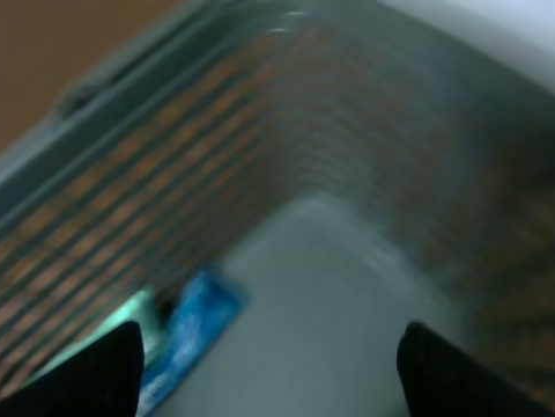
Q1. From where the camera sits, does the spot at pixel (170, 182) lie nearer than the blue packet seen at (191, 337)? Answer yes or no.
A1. yes

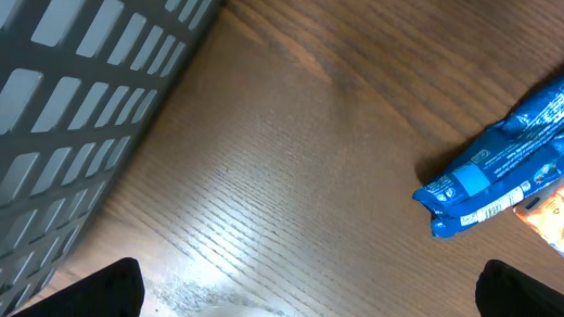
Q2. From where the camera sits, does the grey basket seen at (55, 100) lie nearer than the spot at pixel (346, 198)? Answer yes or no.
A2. yes

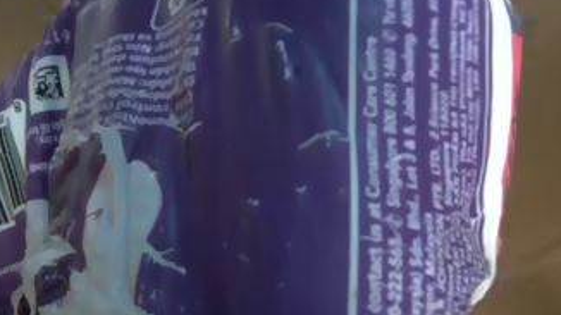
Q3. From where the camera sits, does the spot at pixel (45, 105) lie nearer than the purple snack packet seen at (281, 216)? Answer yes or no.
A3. no

